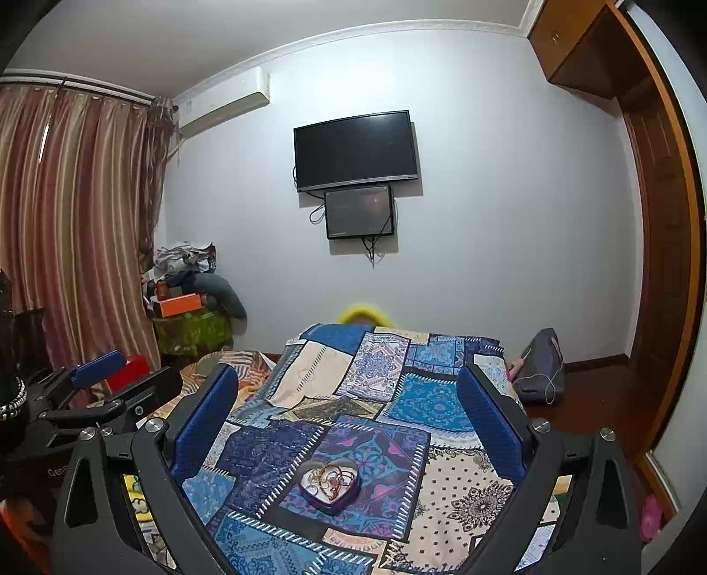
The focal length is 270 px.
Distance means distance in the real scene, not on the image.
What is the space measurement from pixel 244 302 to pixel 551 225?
2167 mm

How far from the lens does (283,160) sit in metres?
1.654

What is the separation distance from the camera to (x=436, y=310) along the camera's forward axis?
159.2 centimetres

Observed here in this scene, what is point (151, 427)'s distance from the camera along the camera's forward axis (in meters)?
0.071

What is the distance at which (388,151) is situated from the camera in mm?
1407

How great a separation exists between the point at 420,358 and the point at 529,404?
3.137 ft

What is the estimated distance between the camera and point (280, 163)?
1.663m

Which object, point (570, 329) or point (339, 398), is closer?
point (339, 398)

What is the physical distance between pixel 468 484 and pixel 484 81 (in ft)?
6.576

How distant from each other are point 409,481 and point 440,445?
10.5 centimetres

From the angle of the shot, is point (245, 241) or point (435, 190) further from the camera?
point (245, 241)

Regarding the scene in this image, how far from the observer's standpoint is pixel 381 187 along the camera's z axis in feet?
4.794

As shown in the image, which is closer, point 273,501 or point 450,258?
point 273,501

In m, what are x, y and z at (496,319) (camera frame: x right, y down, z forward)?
(0.936, 0.164, 1.496)

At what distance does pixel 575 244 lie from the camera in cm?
124.7

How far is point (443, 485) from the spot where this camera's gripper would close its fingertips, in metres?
0.386

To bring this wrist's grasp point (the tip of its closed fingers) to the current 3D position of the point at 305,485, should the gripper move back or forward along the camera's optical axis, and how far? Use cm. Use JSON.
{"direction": "forward", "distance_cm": 21.9}

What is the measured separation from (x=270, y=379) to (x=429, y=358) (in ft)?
1.698

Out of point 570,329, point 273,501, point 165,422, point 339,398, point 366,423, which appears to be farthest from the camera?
point 570,329

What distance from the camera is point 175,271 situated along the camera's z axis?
1.621m

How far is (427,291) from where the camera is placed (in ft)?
5.198

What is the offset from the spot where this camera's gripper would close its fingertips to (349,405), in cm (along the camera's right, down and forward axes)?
(1.0, 24.1, 50.7)

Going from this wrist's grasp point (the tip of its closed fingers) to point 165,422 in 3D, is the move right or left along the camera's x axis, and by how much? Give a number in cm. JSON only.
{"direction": "left", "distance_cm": 6.6}

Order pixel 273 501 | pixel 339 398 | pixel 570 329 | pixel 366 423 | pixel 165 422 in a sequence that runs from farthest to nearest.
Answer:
1. pixel 570 329
2. pixel 339 398
3. pixel 366 423
4. pixel 273 501
5. pixel 165 422

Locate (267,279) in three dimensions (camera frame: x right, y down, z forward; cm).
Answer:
(-53.3, -9.5, 184.4)

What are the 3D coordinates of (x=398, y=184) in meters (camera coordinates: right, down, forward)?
(0.316, -0.638, 1.501)

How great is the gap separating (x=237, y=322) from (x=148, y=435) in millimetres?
2070
